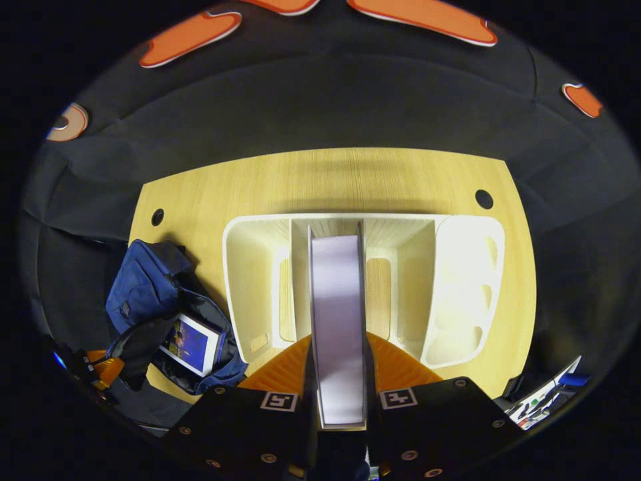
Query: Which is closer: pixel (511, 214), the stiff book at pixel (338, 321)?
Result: the stiff book at pixel (338, 321)
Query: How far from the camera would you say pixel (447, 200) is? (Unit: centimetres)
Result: around 40.2 centimetres
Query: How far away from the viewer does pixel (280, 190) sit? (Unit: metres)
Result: around 0.446 metres
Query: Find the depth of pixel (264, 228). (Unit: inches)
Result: around 10.6 inches
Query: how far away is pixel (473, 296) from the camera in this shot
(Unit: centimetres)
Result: around 21.0 centimetres
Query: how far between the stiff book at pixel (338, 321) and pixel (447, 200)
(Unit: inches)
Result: around 16.1 inches
